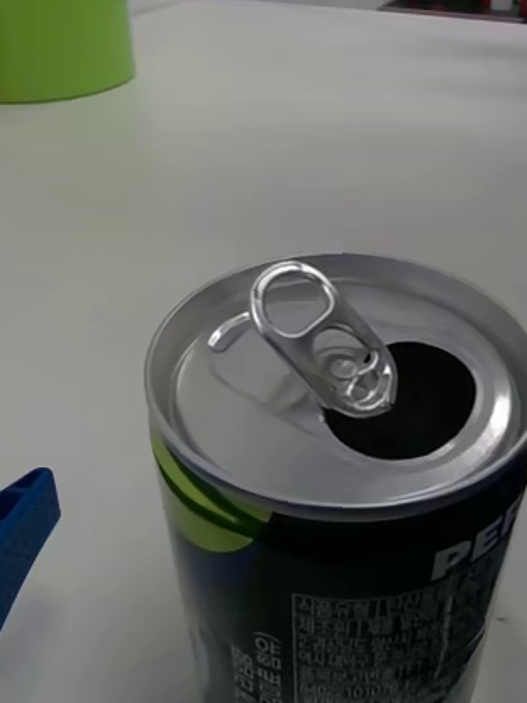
Depth estimate for the can at pixel [353, 529], please. Measure in centimetres. No need to be exact. Spell it out. seven centimetres
The spot at [409, 122] or the spot at [416, 393]: which one is nearer the camera? the spot at [416, 393]
Tell me the distance between the camera and the spot at [265, 197]. Measure in centimetres. No need to be exact. Spell it out. thirty-seven centimetres
Which of these two is further from the camera: the spot at [38, 243], the spot at [497, 449]? the spot at [38, 243]
